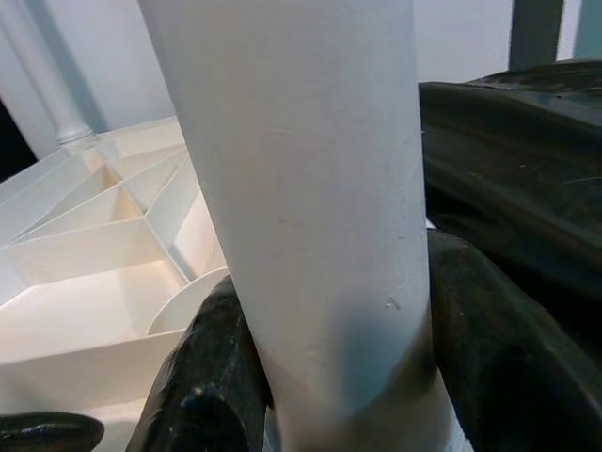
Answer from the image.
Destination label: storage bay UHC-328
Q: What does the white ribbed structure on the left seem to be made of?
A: White plastic
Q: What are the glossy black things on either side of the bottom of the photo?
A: The gripper's fingers
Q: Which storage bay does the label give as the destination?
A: UHC-328
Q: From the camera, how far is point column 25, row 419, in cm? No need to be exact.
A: About 14 cm.
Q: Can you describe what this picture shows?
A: A close-up of a smooth white column-like object between black gripper fingers, with a white structure divided by ribs on the left and shiny black material on the right.
